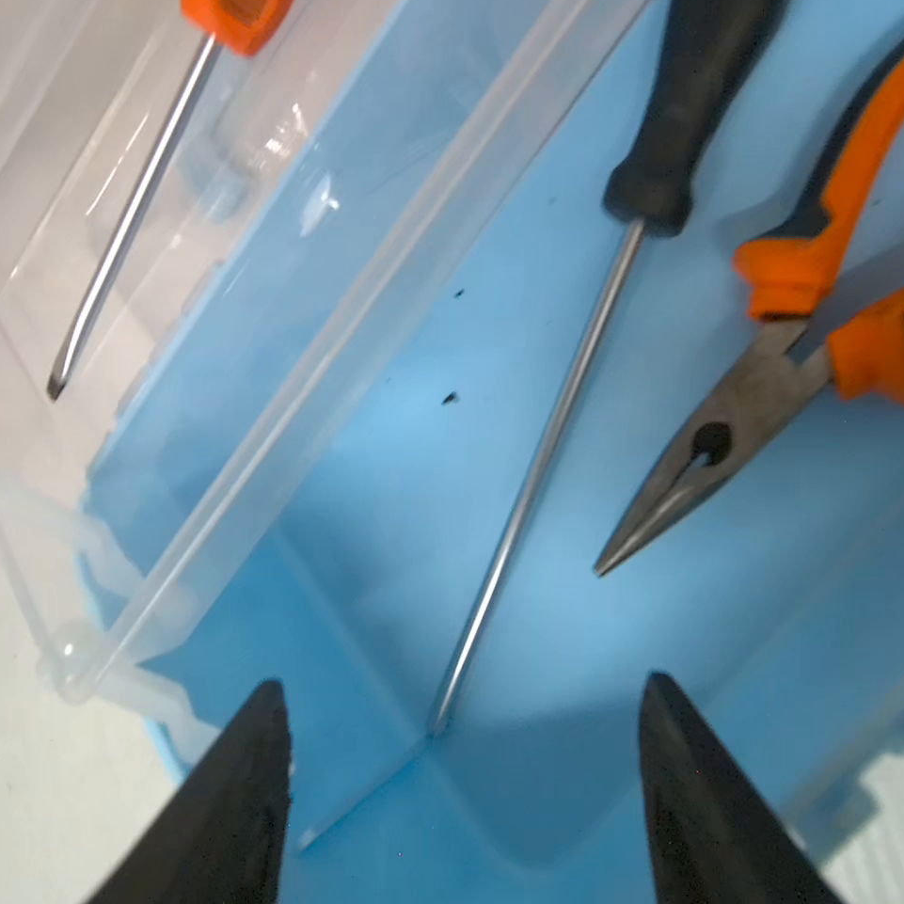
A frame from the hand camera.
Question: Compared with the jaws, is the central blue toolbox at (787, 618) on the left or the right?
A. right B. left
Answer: A. right

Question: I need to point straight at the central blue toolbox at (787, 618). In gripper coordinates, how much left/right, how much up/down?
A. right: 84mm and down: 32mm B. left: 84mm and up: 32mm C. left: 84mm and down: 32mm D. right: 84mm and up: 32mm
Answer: A. right: 84mm and down: 32mm

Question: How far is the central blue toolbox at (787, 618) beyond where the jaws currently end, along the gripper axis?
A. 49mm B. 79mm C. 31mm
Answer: A. 49mm

